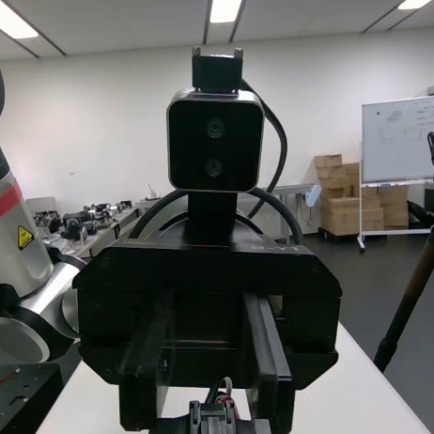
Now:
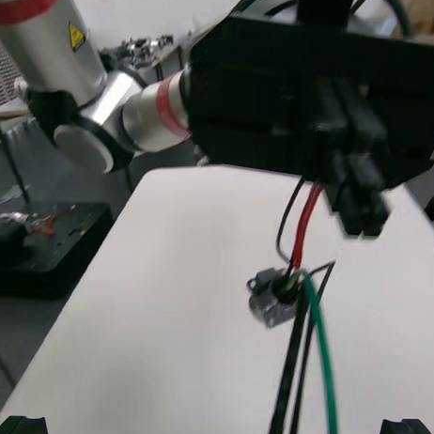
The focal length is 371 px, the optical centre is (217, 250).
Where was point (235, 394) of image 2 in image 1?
out of view
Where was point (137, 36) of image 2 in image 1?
[98, 202]
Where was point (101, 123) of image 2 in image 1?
[40, 313]
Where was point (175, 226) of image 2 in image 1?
hidden
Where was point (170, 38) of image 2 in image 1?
[128, 202]
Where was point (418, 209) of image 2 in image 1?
[368, 359]
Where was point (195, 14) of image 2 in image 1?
[151, 184]
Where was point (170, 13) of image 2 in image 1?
[129, 183]
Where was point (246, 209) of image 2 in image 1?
hidden
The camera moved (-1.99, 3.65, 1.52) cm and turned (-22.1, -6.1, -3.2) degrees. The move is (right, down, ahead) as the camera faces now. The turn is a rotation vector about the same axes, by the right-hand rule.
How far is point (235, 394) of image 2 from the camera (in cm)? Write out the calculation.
In image 1: out of view, so can't triangulate
Estimated depth ≈ 50.5 cm
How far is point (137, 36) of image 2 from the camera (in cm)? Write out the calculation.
In image 1: (98, 202)
Lens distortion: small
With the camera's turn undone = (98, 202) rotated by (22.1, 6.1, 3.2) degrees = (135, 38)
Disparity in x = 135 - 137 = -2 px, too small to triangulate
Estimated depth ≈ 449.9 cm
